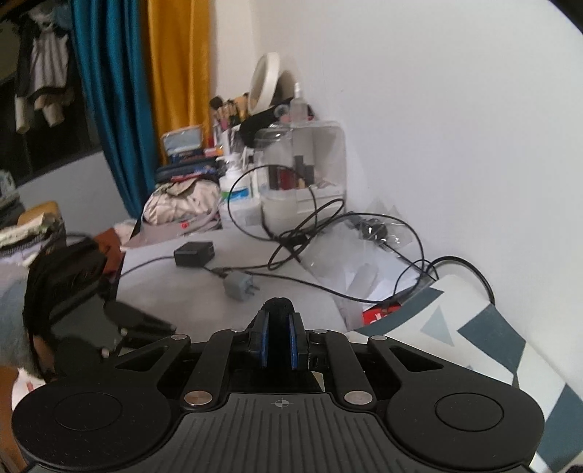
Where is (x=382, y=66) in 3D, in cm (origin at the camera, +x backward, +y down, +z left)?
(-40.5, -35.2, -19.8)

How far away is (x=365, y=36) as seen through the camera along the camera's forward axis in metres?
0.406

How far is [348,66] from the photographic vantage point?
1.622 feet

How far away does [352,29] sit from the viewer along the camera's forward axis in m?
0.427

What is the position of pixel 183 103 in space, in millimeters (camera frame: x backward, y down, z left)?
(-952, -603, 398)

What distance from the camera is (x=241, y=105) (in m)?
0.828

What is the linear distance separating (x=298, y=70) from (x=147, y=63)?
601mm

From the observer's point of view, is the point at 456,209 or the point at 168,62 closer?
the point at 456,209

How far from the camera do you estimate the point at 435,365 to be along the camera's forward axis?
0.065m

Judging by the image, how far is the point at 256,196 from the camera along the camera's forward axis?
72.6cm

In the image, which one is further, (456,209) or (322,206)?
(322,206)

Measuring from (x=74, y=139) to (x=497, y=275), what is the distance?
9.608 feet

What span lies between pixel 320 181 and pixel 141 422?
677mm

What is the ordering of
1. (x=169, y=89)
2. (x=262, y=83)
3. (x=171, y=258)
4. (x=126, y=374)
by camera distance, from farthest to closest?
(x=169, y=89), (x=262, y=83), (x=171, y=258), (x=126, y=374)

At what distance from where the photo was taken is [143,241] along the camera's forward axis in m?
0.645

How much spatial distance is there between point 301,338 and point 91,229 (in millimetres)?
2828

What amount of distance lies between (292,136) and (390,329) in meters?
0.468

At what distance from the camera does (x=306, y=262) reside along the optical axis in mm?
503

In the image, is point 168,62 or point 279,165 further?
point 168,62

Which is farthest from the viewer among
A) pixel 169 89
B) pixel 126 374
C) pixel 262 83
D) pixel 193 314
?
pixel 169 89

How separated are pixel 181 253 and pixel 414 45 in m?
0.568

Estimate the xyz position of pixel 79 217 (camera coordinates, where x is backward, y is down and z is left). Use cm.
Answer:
(-211.9, -31.1, 196.0)

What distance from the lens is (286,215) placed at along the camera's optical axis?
61.2 cm
